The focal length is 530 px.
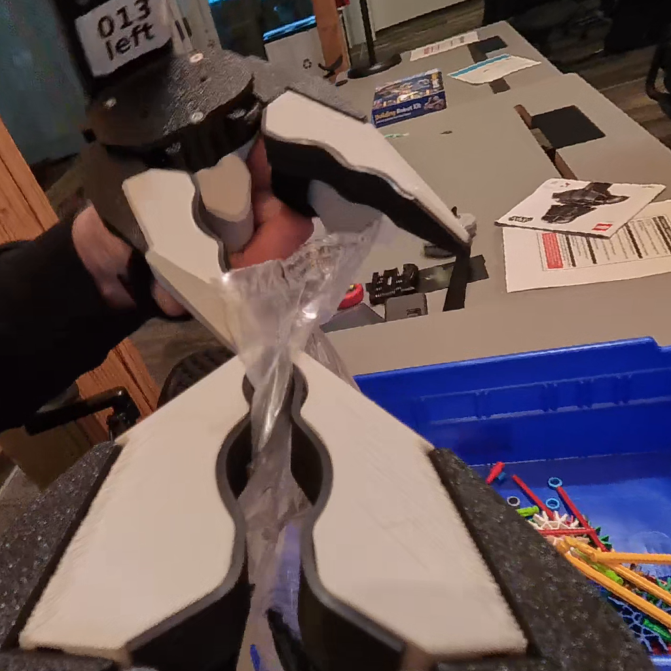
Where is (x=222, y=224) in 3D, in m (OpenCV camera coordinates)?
(-0.050, -0.045, 0.223)

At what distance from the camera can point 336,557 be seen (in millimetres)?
71

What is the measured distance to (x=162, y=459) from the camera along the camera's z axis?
8.7 centimetres

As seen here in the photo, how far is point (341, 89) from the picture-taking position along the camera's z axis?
2460 mm

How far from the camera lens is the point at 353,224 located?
23.4 centimetres

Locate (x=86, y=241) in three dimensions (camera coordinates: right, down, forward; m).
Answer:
(-0.145, -0.052, 0.296)

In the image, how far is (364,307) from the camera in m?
0.878

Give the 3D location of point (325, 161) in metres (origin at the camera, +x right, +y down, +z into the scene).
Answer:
(-0.007, -0.064, 0.211)

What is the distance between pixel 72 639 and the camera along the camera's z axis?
56mm

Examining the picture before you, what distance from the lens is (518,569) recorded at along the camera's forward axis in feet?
0.239

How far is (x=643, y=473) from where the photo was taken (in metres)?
0.404

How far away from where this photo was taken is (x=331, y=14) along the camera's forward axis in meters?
4.621
